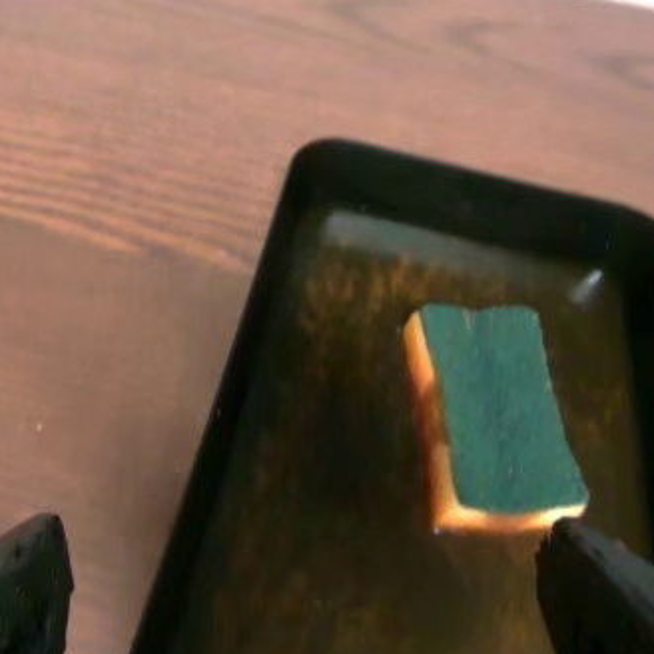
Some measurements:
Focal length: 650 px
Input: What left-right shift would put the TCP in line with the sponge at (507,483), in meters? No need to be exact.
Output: Something like 0.07 meters to the right.
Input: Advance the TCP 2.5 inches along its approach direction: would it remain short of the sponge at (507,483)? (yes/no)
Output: yes
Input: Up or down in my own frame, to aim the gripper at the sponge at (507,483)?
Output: It's down.
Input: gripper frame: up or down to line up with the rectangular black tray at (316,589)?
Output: Move down.
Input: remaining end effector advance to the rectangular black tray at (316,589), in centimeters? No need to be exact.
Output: Roughly 10 centimeters ahead of the tips.
